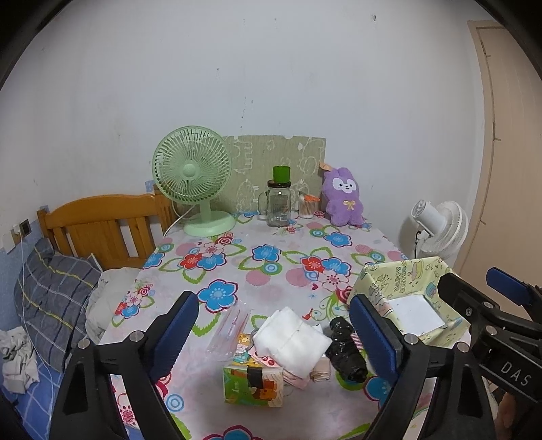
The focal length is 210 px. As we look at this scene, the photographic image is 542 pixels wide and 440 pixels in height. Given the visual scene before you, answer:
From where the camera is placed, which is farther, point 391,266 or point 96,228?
point 96,228

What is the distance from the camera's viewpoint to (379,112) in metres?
0.63

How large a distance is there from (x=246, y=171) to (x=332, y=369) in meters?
0.65

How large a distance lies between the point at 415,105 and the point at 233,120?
30.30 inches

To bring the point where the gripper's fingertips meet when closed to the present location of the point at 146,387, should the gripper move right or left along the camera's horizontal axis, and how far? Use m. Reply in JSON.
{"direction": "left", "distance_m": 0.039}

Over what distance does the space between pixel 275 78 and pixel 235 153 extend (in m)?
0.31

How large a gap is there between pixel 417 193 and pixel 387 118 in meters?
0.39

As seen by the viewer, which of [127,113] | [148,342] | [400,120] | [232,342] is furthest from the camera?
[400,120]

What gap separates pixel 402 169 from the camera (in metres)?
0.75

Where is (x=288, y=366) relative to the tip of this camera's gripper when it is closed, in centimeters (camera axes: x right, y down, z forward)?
(1.9, 12.7, 9.3)

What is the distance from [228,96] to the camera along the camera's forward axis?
0.58m

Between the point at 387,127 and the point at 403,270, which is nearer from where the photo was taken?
the point at 403,270

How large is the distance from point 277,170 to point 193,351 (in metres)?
0.51

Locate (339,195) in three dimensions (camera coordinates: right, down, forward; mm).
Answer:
(222, -136, 662)

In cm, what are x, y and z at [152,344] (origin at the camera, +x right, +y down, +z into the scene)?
(-4.7, 4.2, 6.3)

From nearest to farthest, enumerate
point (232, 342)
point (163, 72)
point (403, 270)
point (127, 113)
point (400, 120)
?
1. point (232, 342)
2. point (403, 270)
3. point (163, 72)
4. point (127, 113)
5. point (400, 120)

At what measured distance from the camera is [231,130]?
2.093 feet

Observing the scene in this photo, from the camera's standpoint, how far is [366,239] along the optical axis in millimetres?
592

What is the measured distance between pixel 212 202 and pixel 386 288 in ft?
2.11

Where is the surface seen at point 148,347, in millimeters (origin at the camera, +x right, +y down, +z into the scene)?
(-48, 43, 61)

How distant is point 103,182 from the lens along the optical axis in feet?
2.07

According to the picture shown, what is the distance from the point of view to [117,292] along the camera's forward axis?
46.9 cm

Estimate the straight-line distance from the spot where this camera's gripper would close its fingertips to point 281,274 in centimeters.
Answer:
32.2

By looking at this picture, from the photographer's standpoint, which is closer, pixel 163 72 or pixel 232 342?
pixel 232 342

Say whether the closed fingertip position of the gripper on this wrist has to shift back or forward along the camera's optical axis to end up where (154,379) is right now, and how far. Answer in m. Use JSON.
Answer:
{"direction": "back", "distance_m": 0.075}

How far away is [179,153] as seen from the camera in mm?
447

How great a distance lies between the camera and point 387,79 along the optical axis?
56.0 cm
